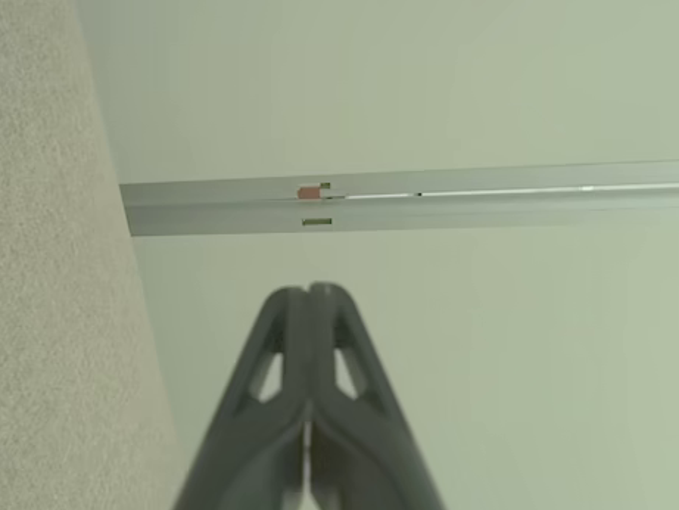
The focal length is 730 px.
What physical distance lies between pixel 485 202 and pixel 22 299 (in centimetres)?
56.9

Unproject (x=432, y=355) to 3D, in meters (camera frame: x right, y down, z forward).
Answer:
(0.114, 0.126, 0.896)

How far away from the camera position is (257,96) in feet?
2.447

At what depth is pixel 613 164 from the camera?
0.760 meters

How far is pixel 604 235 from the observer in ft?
2.635

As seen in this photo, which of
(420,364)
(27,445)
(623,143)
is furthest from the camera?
(420,364)

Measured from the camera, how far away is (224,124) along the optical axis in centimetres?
76.2

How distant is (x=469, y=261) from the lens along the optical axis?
0.830 meters

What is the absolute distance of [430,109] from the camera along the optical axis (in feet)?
2.444

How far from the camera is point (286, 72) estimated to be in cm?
73.1

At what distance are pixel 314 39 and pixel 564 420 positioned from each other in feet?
1.871

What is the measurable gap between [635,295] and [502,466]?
0.298m

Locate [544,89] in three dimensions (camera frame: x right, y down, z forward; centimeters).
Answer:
(20.2, -16.4, 73.0)

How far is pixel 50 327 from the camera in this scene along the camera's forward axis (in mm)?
339

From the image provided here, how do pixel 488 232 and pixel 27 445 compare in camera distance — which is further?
pixel 488 232

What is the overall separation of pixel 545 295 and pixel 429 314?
134 millimetres

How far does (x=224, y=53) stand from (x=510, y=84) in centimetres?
28.7

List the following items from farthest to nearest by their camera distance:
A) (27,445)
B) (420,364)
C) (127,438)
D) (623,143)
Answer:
(420,364), (623,143), (127,438), (27,445)

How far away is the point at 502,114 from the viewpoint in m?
0.745

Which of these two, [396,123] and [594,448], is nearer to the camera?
[396,123]

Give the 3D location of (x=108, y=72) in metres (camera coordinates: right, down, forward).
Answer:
(-0.240, -0.189, 0.731)

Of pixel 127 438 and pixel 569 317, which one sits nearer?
pixel 127 438

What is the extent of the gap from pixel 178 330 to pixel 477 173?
41.5 cm
